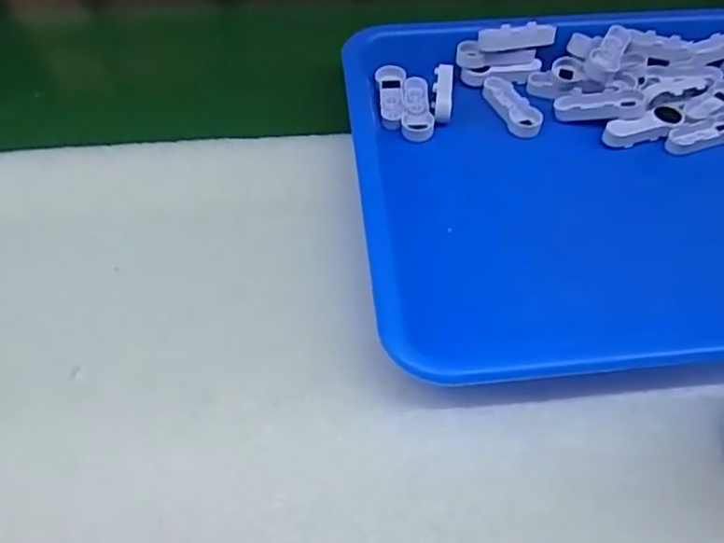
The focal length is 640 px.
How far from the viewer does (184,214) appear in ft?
1.153

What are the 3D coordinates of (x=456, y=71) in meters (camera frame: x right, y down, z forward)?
(0.060, -0.128, 0.411)

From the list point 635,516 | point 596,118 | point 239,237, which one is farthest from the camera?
point 596,118

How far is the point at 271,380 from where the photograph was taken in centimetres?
29.4

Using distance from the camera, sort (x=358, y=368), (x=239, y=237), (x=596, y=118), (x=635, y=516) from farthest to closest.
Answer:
(x=596, y=118) → (x=239, y=237) → (x=358, y=368) → (x=635, y=516)

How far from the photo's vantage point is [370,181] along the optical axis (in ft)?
1.103

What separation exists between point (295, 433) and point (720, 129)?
0.307 m

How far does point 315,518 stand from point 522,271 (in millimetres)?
159

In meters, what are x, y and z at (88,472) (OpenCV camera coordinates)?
(-0.114, 0.084, 0.268)

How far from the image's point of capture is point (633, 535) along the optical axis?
253mm

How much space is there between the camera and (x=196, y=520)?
0.839 ft

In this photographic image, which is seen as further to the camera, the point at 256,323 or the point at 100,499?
the point at 256,323

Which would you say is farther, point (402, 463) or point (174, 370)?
point (174, 370)

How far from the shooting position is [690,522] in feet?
0.838

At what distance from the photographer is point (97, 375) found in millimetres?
296

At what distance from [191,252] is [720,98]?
33.6 centimetres

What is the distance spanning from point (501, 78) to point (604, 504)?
0.859ft

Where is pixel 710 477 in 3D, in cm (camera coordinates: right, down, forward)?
(14.4, 8.5, 26.6)

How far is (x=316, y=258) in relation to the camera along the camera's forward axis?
338 mm

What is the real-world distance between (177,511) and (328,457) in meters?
0.064

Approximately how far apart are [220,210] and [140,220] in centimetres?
4.3

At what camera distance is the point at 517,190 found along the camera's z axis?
14.45 inches
